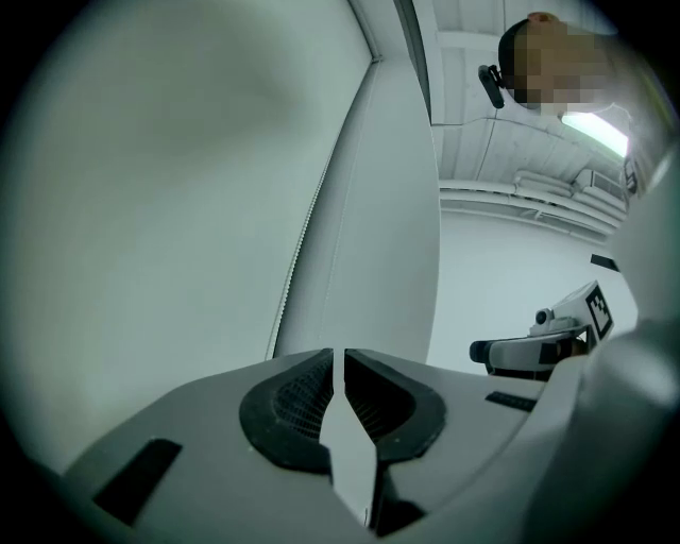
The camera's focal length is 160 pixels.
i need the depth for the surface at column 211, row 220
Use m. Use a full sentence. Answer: The range from the camera to the surface at column 211, row 220 is 0.132 meters.
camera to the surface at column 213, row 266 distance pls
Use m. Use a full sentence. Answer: The surface at column 213, row 266 has a depth from the camera of 0.141 meters.
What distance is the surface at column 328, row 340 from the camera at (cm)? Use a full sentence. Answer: The surface at column 328, row 340 sits 24.2 centimeters from the camera.
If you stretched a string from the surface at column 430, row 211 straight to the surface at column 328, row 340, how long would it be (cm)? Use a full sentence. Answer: The segment joining the surface at column 430, row 211 and the surface at column 328, row 340 has a length of 26.1 centimeters.
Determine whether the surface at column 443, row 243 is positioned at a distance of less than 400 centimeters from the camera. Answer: yes
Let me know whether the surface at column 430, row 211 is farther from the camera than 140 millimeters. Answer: yes
